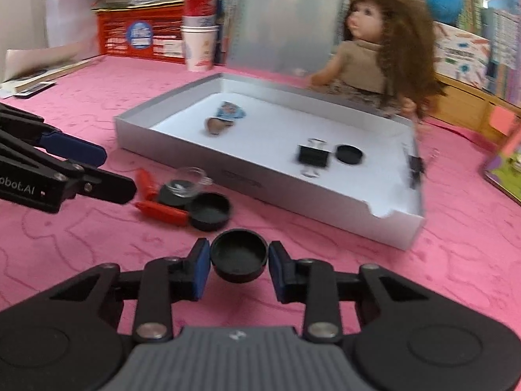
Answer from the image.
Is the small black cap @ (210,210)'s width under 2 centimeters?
no
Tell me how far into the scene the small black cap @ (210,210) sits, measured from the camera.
22 centimeters from the camera.
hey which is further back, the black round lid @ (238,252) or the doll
The doll is further away.
